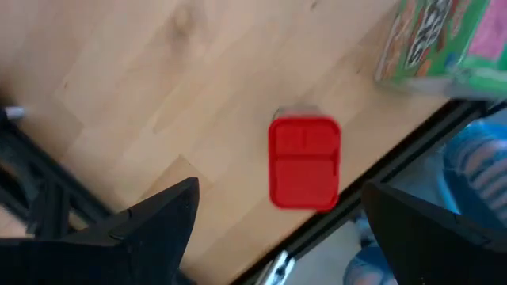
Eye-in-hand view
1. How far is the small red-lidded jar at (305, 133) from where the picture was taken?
0.167 m
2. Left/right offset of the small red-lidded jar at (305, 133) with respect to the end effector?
right: 0.022 m
